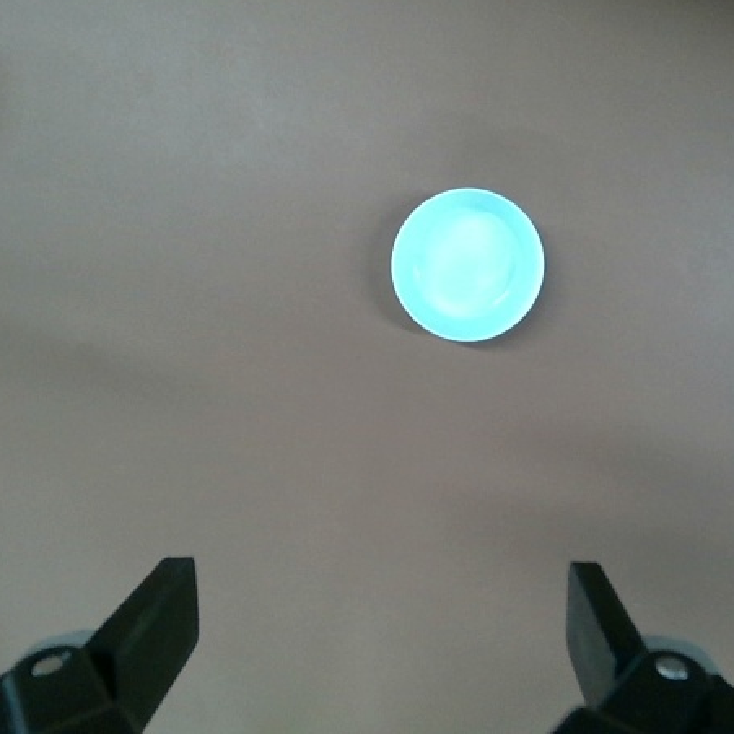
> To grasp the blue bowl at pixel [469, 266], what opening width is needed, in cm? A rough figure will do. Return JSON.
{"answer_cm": 12}
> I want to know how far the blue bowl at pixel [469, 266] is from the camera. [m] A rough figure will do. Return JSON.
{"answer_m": 0.53}
